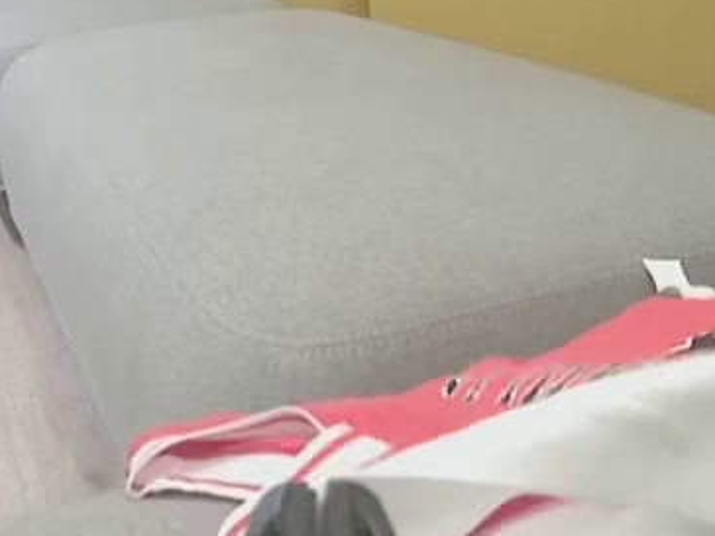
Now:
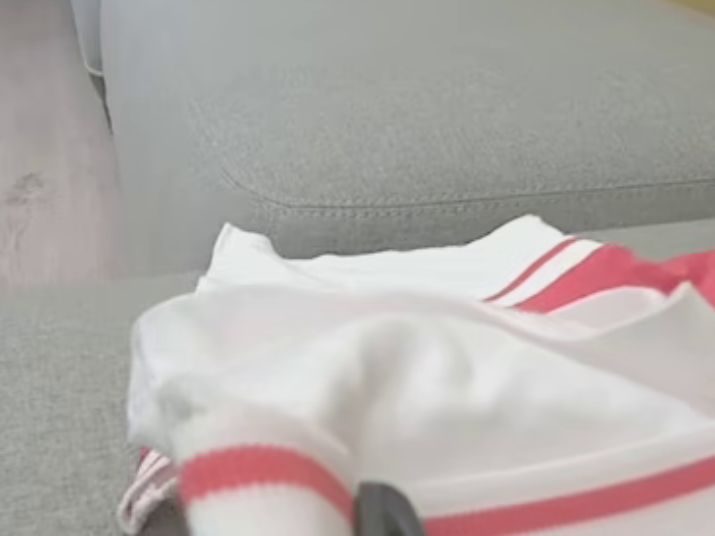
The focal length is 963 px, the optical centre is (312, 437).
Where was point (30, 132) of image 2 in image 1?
out of view
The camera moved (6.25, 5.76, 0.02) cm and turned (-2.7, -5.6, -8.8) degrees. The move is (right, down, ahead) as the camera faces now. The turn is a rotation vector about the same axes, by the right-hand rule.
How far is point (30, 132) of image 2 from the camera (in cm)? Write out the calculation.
In image 1: out of view, so can't triangulate
Depth ≈ 168.3 cm
